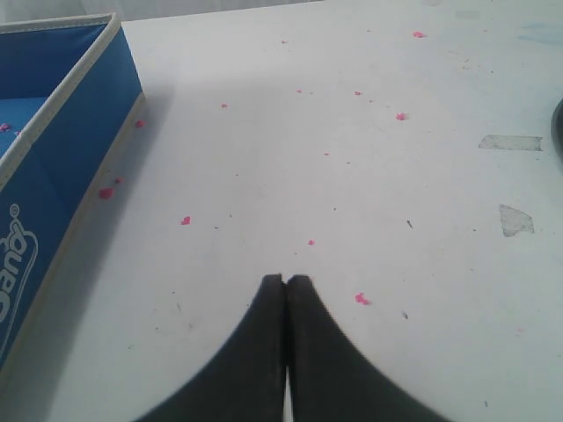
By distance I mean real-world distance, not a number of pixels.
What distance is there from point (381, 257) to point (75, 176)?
0.788ft

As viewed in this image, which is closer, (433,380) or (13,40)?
(433,380)

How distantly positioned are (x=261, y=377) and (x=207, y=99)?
1.404 ft

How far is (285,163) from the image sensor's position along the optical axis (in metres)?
0.381

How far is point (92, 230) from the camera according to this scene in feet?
1.103

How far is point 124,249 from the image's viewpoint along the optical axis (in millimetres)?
320

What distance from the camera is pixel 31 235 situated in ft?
0.919

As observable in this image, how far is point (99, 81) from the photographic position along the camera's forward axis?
37.8 cm

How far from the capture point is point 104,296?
291 millimetres

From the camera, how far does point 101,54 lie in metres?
0.381

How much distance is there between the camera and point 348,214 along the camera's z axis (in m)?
0.331

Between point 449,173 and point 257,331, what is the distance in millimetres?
309

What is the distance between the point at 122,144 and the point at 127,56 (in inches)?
3.65

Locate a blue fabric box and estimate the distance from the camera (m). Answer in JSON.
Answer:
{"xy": [62, 131], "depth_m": 0.323}

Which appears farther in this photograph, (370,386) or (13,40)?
(13,40)

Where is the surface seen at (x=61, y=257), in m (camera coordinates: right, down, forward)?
(-0.157, 0.047, 0.313)

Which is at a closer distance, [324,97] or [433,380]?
[433,380]

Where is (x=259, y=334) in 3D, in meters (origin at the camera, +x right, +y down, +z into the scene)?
(-0.004, 0.028, 0.085)
